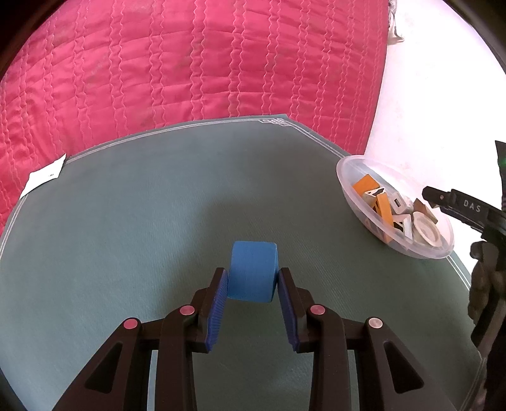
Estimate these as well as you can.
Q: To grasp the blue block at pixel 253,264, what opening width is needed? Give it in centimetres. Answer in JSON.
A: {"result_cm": 3.0}
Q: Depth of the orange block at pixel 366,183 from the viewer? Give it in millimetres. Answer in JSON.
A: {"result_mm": 254}
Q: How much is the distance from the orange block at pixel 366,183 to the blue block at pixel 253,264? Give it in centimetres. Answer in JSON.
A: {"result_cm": 23.2}
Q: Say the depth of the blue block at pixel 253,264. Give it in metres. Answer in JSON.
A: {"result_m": 0.118}
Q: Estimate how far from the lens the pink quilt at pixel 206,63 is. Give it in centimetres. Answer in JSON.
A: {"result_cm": 34.6}
